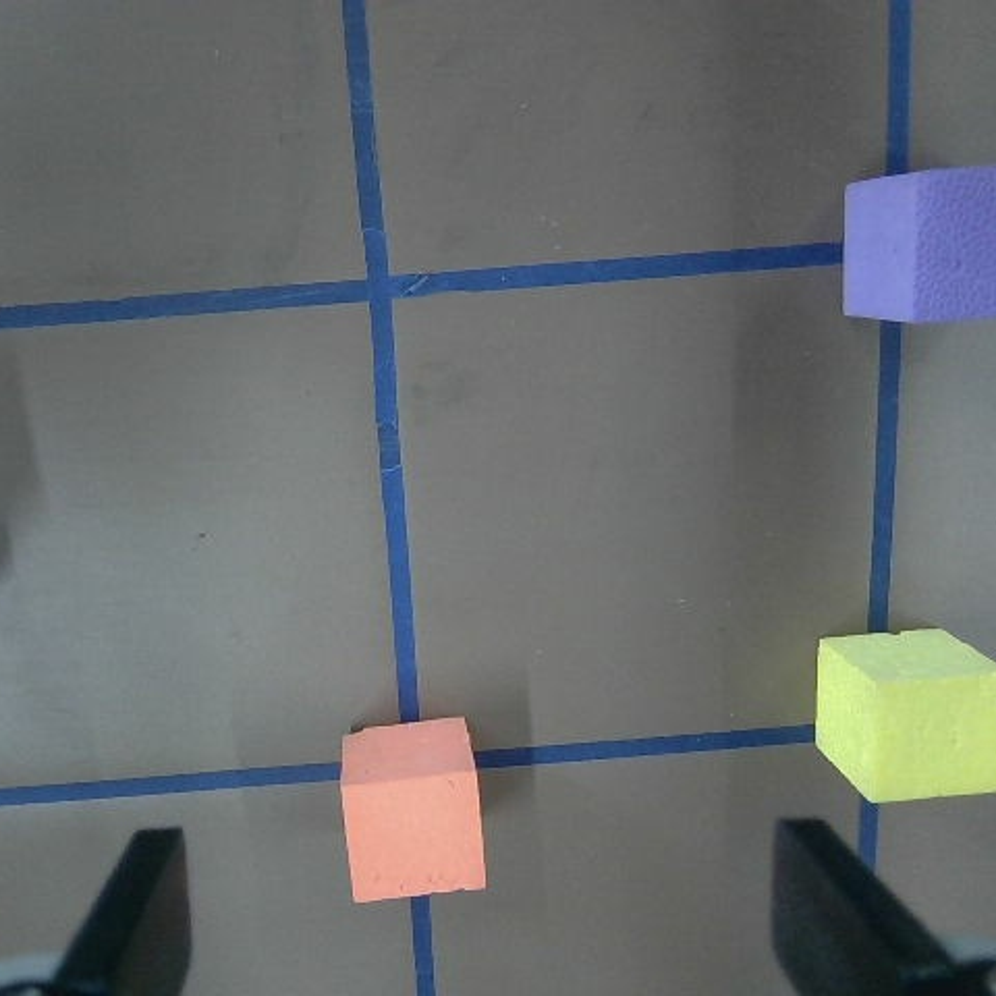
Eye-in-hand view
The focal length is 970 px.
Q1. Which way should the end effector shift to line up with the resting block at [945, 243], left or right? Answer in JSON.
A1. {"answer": "right"}

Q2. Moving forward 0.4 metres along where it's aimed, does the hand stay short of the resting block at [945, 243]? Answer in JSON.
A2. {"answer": false}

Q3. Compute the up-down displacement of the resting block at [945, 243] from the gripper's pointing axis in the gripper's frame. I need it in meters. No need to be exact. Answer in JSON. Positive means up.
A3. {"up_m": 0.13}

